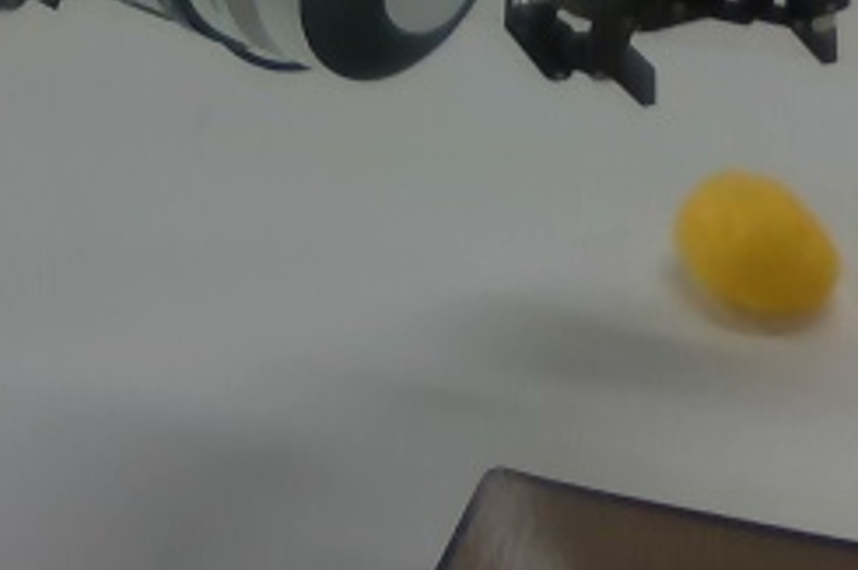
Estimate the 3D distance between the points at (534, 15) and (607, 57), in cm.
4.2
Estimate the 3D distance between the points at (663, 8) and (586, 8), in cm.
5.7
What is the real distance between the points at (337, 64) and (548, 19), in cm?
22.0
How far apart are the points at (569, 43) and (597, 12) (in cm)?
9.8
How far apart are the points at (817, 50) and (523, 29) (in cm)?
13.6
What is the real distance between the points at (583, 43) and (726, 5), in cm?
9.1
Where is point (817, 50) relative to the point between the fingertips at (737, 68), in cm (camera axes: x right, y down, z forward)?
2.6, -0.8, -4.2
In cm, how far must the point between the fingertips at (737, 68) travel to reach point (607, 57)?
7.2
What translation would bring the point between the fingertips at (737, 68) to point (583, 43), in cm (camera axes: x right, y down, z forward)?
-7.5, -1.2, 0.0
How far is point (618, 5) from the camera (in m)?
0.928
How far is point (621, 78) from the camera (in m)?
1.032
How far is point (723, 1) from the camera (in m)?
0.956
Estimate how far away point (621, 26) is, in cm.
97.5
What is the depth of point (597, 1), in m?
0.928
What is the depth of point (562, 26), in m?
1.032
